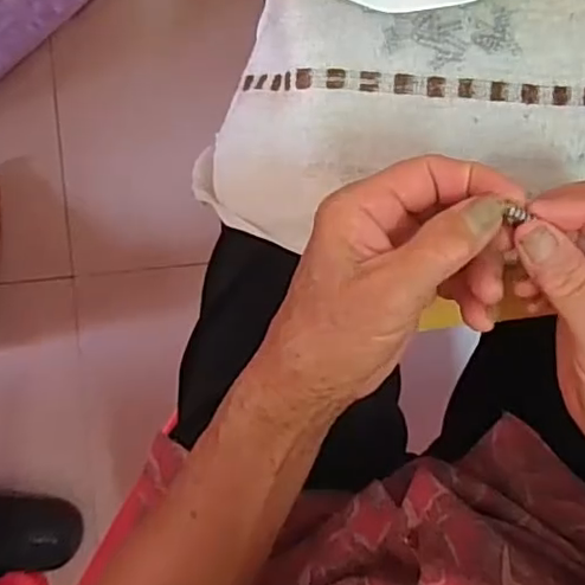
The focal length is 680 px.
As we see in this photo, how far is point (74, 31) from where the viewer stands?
0.823 metres

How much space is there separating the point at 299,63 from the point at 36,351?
67.7cm

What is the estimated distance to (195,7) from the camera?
813 millimetres

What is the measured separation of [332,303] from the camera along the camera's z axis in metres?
0.280

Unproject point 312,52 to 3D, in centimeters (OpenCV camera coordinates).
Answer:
(1.1, -13.0, 34.6)

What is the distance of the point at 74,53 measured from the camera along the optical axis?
2.723 ft

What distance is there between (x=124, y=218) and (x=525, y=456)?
603 mm

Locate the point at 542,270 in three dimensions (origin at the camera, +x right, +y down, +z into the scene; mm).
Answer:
(105, -11, 276)

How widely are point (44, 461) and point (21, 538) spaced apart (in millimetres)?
87

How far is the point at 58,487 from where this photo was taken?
0.970 metres

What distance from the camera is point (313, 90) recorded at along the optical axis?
13.73 inches

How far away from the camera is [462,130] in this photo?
1.136 ft

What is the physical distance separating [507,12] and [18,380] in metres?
0.795

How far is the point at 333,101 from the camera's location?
1.137ft

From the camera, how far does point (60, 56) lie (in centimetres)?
83.0

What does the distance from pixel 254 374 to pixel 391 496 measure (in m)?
0.145

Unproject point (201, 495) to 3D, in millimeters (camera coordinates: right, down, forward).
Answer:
(-37, 84, 328)
